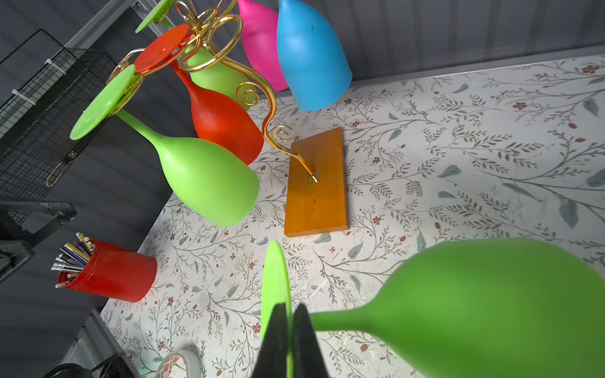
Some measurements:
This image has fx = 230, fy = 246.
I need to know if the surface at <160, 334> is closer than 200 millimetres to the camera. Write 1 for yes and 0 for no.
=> 0
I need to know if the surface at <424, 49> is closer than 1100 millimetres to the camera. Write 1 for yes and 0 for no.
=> 1
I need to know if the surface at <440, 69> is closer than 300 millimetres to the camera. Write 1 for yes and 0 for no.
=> 0
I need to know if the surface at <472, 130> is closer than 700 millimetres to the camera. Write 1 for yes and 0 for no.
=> 1
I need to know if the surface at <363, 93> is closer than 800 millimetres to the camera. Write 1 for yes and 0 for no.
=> 1
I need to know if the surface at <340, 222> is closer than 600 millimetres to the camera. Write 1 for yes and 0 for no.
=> 1
